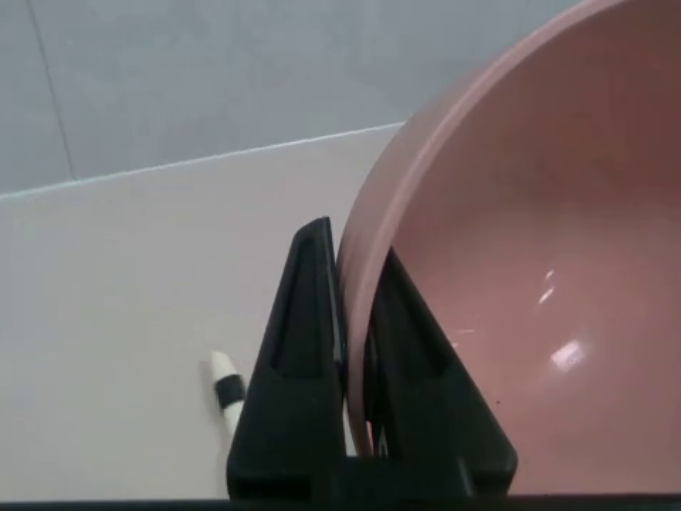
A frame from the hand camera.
Input: How far does the camera sit from the spot at pixel 241,328?
Output: 437 mm
Input: 800 mm: is the spot at pixel 148,234 farther than that from the camera? Return a boolean.
Output: false
Input: Quick one: depth of the spot at pixel 193,476?
Output: 317 mm
Input: Depth of the spot at pixel 535,219 from the viewer?
Output: 154 mm
Input: Give an estimate of the distance between the spot at pixel 193,476 and the spot at pixel 254,111.
Output: 524 mm
Input: I need to know if the spot at pixel 368,98 is closer than 400 mm to the camera. Return a boolean.
Output: false
